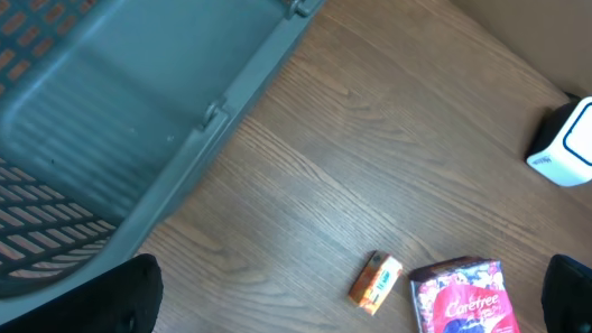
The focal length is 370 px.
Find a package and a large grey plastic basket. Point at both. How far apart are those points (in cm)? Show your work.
Package: at (462, 304), depth ≈ 47.8 cm
Large grey plastic basket: at (144, 33), depth ≈ 48.9 cm
Offset across the image ≈ 56.0 cm
Depth offset = 48.9 - 47.8 = 1.1 cm
Straight-line distance = √(offset across the image² + depth offset²) = √(56.0² + 1.1²) = 56.0 cm
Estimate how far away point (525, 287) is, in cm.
56.3
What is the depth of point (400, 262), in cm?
52.4
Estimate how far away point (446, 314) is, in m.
0.471
